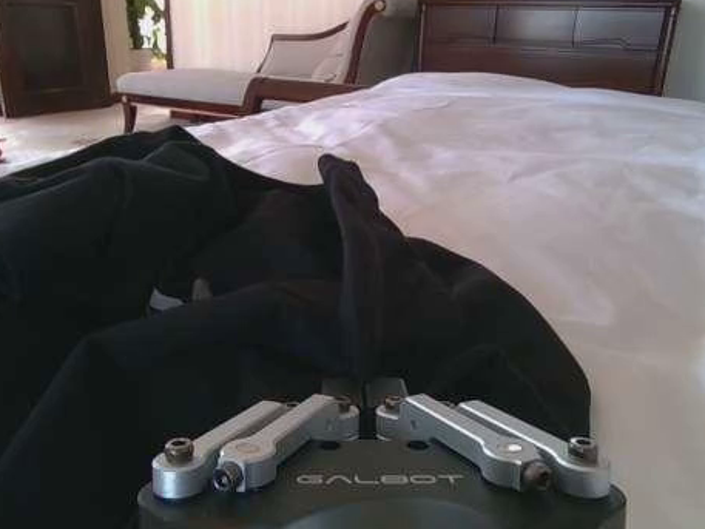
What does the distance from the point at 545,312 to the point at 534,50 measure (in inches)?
108.88

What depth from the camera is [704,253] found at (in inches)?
17.72

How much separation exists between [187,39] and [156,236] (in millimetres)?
4475

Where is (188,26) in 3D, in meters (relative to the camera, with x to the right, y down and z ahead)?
(-1.178, -1.716, 4.256)

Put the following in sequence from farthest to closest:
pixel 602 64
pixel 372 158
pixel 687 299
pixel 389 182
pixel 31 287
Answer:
pixel 602 64, pixel 372 158, pixel 389 182, pixel 687 299, pixel 31 287

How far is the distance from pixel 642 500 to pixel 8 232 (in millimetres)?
258

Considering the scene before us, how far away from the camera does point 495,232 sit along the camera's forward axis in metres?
0.467

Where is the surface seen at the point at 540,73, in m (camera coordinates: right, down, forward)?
(0.881, -0.900, 2.838)

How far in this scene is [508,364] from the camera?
26.1cm

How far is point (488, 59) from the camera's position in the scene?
292.6 centimetres

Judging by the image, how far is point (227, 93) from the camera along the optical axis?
3.374m

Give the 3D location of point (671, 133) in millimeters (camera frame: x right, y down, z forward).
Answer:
(441, -182, 843)

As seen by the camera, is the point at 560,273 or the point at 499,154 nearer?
the point at 560,273

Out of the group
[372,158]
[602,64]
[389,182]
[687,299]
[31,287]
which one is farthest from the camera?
[602,64]

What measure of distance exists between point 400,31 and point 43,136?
2387mm

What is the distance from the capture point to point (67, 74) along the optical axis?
452.5 cm

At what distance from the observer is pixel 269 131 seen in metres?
0.869

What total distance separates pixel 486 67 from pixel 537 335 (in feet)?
9.474

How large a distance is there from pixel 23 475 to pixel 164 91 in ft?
12.151

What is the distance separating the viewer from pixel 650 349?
0.327m

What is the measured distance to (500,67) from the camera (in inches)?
114.55

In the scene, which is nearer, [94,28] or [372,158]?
[372,158]

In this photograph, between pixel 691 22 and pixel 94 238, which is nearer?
pixel 94 238
